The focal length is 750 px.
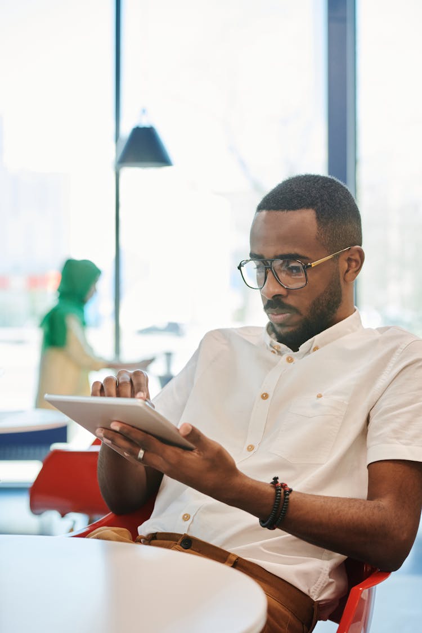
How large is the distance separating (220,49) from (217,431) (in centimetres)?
393

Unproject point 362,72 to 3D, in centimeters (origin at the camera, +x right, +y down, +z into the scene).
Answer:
(102, -164, 508)

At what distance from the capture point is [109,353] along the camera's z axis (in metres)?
5.41

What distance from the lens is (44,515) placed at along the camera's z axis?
4.62m

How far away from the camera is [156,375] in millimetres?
5301

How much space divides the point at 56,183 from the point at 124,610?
4483mm

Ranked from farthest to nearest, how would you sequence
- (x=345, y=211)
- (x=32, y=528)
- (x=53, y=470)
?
(x=32, y=528), (x=53, y=470), (x=345, y=211)

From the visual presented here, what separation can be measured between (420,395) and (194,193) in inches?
153

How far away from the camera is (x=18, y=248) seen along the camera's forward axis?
5344mm

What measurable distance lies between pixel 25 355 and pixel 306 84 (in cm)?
274

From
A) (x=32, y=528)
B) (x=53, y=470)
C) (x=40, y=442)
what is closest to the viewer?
(x=53, y=470)

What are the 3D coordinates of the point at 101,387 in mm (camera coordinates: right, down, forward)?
(-232, 152, 1601)

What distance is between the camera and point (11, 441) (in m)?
3.27

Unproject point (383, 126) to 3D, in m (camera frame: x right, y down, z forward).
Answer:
(1.16, -1.28, 5.07)

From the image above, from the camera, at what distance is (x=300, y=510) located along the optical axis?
1448 mm

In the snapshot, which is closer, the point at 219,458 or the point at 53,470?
the point at 219,458

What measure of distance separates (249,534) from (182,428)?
47 cm

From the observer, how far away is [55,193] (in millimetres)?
5262

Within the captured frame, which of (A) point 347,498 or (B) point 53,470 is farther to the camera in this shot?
(B) point 53,470

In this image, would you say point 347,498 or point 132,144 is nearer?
point 347,498

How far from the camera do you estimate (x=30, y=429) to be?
10.8 ft

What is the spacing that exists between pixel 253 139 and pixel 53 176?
55.3 inches

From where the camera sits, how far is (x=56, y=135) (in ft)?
17.0
